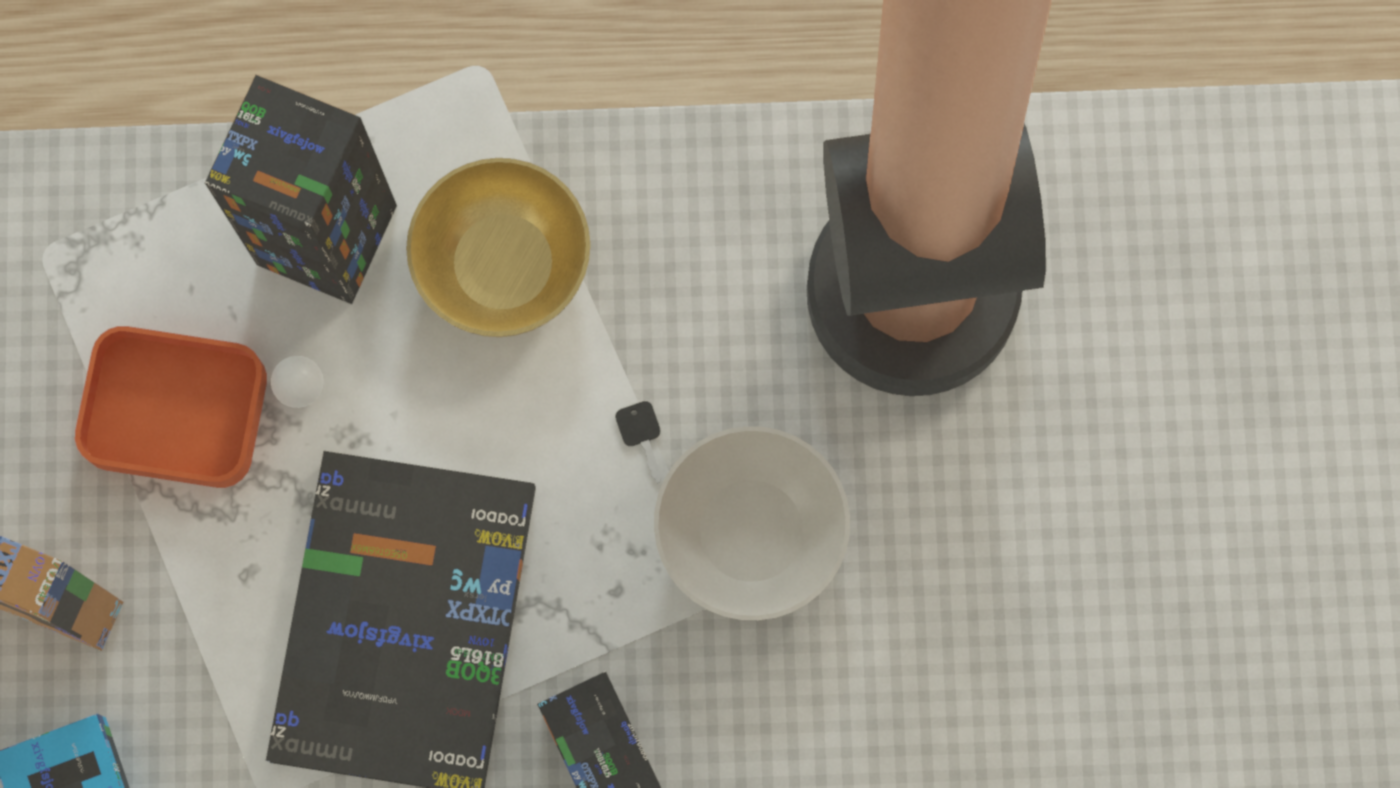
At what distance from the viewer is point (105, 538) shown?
1.879 m

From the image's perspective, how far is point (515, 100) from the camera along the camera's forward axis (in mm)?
2874

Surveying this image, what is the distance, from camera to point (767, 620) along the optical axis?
73.38 inches

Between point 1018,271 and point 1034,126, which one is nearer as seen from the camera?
point 1018,271

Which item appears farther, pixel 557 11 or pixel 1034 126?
pixel 557 11

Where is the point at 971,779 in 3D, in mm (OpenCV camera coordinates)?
(172, 244, 1842)

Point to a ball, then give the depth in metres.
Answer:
(297, 381), 1.864 metres

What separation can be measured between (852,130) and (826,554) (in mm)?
289

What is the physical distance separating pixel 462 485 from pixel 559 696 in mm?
160

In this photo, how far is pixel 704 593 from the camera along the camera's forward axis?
1843mm

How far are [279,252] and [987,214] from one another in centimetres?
47.6

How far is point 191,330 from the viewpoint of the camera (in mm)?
1906

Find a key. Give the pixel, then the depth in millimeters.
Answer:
[640, 430], 1886 millimeters

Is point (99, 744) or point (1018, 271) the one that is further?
point (99, 744)

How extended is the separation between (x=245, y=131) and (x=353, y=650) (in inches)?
13.51

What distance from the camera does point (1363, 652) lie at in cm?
185.6

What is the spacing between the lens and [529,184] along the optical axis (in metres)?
1.899

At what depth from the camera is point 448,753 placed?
1831mm

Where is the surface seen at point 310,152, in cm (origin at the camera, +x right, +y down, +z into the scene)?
(-23.1, -14.3, 172.5)
